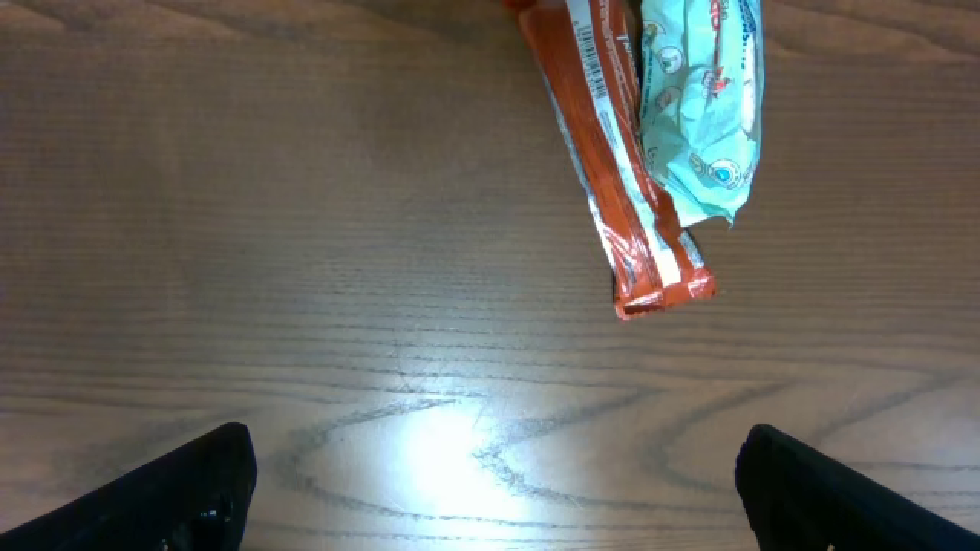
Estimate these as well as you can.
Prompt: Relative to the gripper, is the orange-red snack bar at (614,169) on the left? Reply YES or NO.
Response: NO

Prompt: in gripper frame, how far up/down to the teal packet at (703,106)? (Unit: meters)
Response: Shift 0.045 m up.

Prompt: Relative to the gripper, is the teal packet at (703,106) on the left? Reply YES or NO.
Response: NO

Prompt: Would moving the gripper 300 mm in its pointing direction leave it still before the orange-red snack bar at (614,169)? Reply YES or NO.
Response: NO

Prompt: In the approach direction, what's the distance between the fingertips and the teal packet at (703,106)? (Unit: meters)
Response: That'd be 0.151 m.

